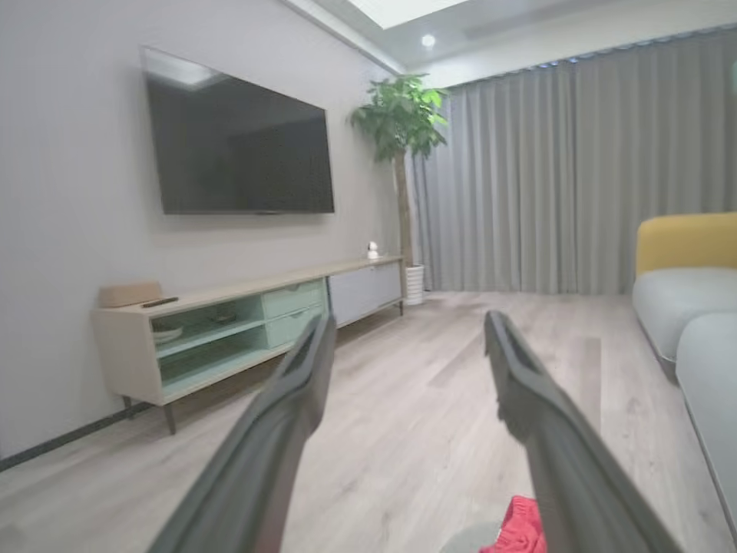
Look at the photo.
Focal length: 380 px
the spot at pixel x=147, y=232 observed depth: 1.83 m
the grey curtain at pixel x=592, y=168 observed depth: 3.09 m
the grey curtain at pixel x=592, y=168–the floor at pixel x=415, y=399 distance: 2.73 m
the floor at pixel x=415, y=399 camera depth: 1.57 m
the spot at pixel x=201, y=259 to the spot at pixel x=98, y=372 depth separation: 0.39 m
